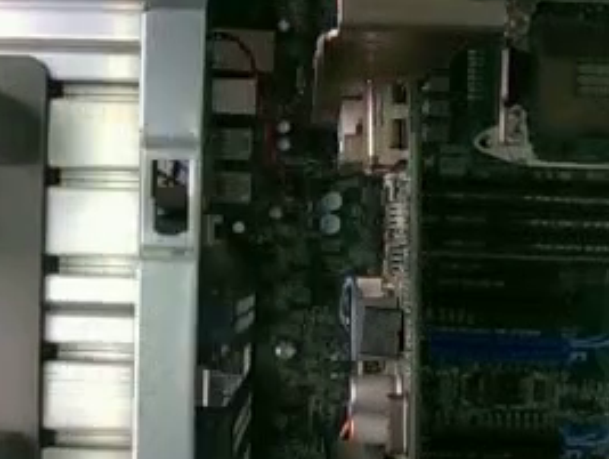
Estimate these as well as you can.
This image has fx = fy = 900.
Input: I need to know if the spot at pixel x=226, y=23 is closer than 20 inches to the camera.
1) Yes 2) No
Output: 1
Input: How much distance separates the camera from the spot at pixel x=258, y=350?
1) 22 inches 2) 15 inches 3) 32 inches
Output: 2
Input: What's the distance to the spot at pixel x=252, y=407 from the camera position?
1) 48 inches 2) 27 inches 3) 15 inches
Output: 3
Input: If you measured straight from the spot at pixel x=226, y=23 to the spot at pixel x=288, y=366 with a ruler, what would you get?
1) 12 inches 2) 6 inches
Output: 2
